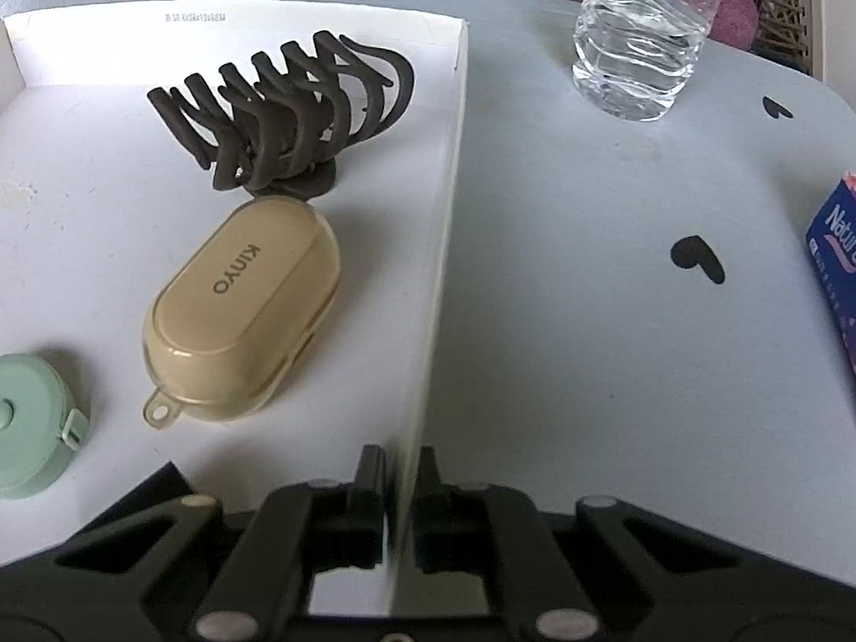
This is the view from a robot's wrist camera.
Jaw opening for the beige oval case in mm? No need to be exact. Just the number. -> 43
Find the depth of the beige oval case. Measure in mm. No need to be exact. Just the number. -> 152
